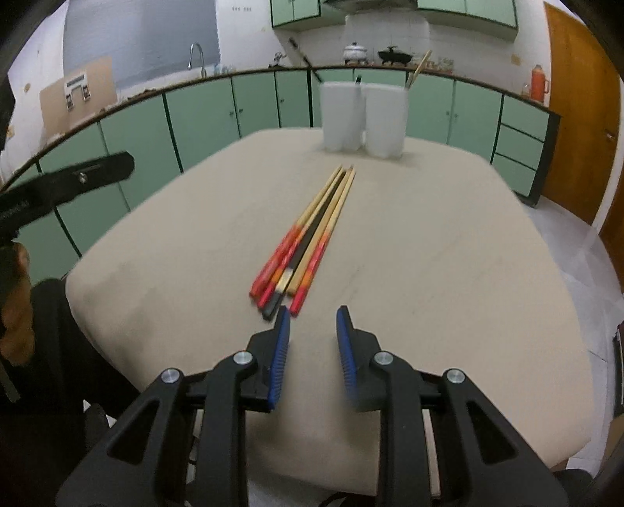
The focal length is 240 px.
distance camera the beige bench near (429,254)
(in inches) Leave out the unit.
7.4
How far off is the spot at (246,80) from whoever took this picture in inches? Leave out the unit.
53.2
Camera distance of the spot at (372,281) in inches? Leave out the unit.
6.7
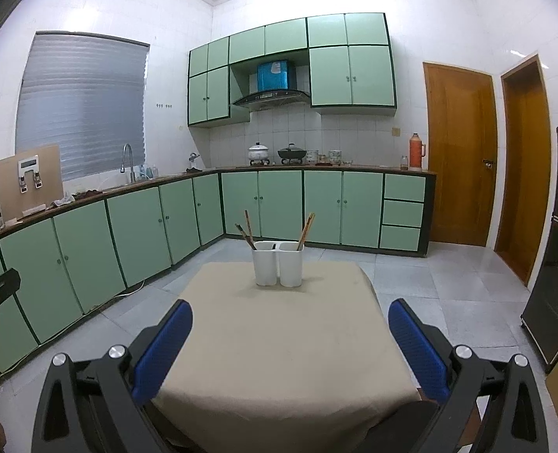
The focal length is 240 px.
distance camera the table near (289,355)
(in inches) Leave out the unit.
17.5
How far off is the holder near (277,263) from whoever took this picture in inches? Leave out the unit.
27.9
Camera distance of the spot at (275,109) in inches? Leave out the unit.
103.3
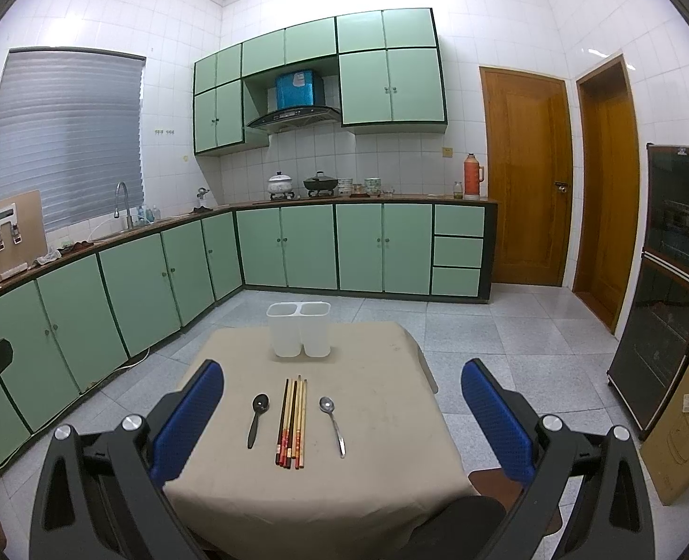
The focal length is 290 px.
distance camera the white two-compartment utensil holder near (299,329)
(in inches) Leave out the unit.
26.9
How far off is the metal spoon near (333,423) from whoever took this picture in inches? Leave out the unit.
19.6
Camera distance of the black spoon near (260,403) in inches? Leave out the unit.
21.4
